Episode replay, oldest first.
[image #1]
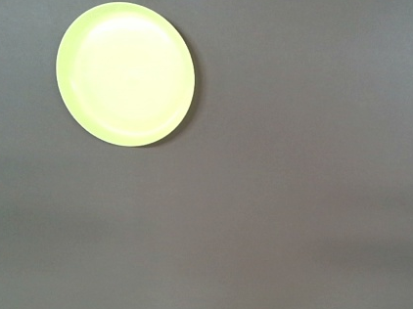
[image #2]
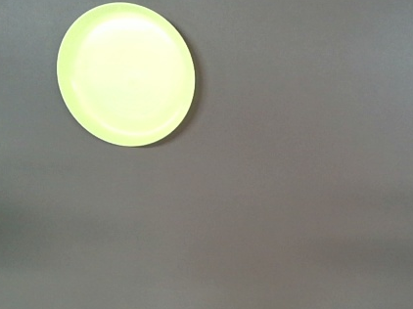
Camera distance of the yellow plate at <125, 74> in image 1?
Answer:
The camera is 513 mm from the yellow plate at <125, 74> in image 1.
